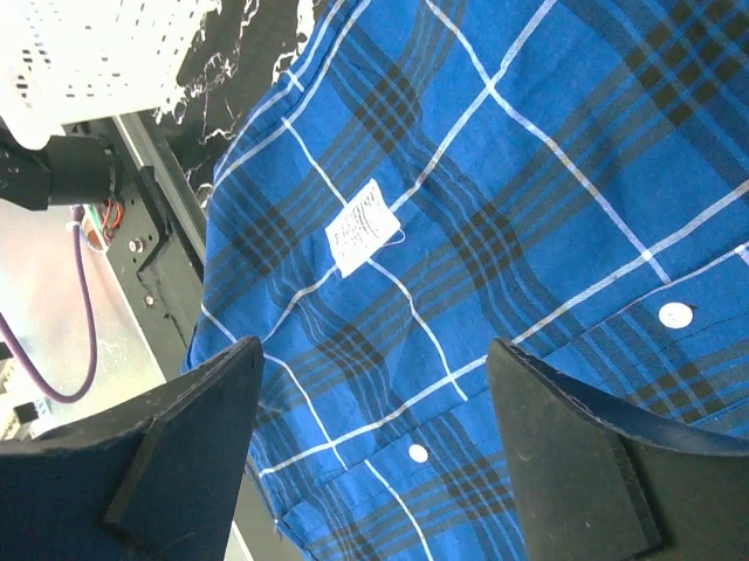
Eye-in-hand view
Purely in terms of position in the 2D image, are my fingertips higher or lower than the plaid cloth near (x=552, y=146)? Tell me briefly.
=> In the 2D image, the fingertips appear lower than the plaid cloth near (x=552, y=146).
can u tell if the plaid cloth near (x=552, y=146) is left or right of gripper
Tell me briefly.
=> Right, judging by the image.
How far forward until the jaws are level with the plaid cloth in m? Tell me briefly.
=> Looks like 0.102 metres.
